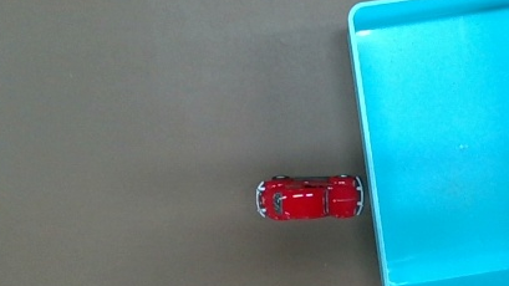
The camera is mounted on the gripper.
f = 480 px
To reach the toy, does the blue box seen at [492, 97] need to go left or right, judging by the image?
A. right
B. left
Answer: B
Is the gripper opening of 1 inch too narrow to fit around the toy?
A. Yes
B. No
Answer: A
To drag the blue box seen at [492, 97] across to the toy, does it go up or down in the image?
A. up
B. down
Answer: B
